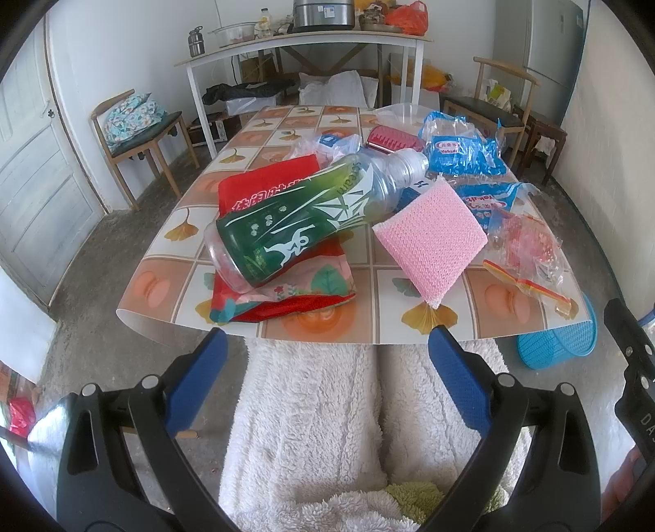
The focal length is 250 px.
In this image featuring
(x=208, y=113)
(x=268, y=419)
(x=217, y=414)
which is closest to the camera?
(x=268, y=419)

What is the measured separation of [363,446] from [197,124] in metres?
2.070

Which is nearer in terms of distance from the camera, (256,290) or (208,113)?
(256,290)

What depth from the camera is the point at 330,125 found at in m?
0.518

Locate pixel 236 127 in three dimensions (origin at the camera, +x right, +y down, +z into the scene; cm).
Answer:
(-71.2, -103.1, 164.9)

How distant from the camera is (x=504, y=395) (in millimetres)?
56

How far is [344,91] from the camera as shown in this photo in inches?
51.52

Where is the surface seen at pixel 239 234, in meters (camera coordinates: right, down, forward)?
(-0.069, -0.020, 0.184)

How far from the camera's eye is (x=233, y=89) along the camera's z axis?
1.064m

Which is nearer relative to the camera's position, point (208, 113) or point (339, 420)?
point (339, 420)

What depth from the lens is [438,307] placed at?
0.212 metres

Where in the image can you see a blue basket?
[557,348]

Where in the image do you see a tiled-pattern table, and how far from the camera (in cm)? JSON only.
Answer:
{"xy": [172, 266], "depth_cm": 25.2}

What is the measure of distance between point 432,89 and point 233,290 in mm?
2090

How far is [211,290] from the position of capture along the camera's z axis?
233mm

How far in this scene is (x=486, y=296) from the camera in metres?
0.214

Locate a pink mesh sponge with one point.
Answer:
(430, 242)

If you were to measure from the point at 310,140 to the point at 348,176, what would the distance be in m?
0.168

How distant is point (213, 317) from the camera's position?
0.676ft

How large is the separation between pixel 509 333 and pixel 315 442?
20.0 centimetres

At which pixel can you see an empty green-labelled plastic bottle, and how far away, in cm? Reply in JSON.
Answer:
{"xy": [303, 221], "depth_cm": 20.0}
